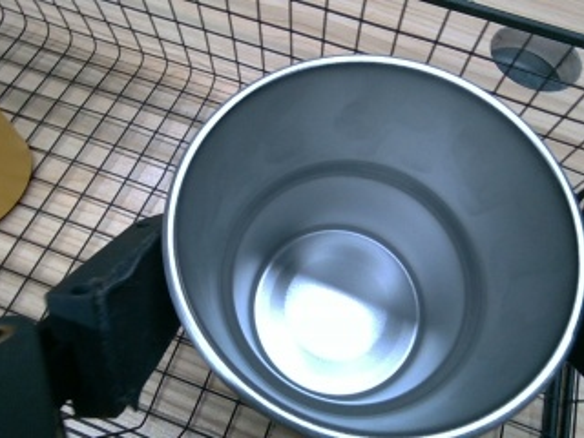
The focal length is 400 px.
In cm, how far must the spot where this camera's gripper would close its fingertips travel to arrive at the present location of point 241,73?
12.6

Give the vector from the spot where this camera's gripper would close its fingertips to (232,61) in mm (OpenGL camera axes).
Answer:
(-44, 81, -72)

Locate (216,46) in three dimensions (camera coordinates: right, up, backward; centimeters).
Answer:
(-3.8, 8.9, -20.6)

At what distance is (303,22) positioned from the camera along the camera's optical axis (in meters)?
0.214

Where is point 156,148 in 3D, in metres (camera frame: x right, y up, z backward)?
(-0.060, 0.031, -0.181)

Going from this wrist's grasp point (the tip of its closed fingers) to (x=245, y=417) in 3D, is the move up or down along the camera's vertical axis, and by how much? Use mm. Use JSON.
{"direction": "down", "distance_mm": 60}

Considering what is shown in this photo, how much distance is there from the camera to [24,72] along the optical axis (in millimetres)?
200

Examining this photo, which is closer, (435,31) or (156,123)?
(156,123)

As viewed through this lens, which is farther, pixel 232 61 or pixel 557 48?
pixel 557 48

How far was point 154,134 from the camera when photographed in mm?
184

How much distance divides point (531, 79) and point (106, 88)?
8.43 inches

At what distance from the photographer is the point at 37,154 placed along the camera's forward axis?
7.13 inches

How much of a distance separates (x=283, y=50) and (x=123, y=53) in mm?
80

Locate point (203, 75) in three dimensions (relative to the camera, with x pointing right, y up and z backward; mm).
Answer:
(-43, 71, -198)

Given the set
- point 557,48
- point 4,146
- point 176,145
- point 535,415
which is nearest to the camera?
point 535,415

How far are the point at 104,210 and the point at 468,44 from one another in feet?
0.655

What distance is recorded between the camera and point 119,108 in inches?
7.49

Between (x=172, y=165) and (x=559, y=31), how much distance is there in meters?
0.150

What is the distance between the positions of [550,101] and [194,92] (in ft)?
0.588

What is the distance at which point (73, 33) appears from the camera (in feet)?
0.690

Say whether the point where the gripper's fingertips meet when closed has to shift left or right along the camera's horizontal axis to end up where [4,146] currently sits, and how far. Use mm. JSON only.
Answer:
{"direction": "left", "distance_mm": 125}

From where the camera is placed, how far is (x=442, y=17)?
0.711 ft

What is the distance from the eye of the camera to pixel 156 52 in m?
0.204

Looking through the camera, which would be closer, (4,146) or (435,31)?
(4,146)

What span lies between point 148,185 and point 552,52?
21.9cm

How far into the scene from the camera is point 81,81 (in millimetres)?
197

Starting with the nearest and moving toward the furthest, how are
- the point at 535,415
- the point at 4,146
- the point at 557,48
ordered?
1. the point at 535,415
2. the point at 4,146
3. the point at 557,48
